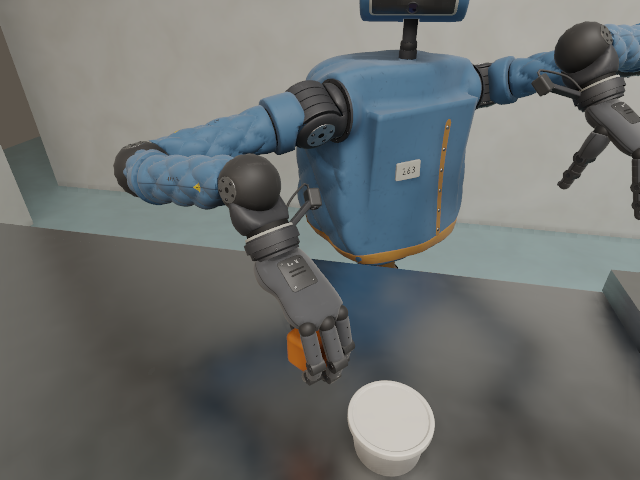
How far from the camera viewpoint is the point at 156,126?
123.55 inches

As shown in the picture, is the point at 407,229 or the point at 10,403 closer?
the point at 10,403

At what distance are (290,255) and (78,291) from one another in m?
0.56

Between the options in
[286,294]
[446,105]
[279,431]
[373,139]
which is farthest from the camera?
[446,105]

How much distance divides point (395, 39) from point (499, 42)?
1.976 feet

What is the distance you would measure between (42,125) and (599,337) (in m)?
3.99

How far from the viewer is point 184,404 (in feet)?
1.90

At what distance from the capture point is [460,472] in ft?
1.63

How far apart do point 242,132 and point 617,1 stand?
2511mm

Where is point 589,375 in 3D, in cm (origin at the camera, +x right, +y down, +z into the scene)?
(40.9, 20.6, 62.0)

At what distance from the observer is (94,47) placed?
2.92m

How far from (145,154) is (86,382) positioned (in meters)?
0.35

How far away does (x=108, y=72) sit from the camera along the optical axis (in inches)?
118.00

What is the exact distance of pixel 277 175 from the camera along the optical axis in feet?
1.53

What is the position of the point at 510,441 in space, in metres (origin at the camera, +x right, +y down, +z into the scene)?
(0.247, 0.261, 0.530)

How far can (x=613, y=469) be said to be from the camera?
498 mm

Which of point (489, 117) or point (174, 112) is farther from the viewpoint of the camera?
point (174, 112)

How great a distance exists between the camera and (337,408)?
57.3 centimetres

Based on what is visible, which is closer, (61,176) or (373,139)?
(373,139)

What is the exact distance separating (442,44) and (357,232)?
2.02 m

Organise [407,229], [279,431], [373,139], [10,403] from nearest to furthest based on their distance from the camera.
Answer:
[279,431], [10,403], [373,139], [407,229]

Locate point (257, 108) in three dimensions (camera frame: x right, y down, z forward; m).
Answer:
(-0.113, -0.239, 0.741)

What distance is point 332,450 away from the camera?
52.1 centimetres
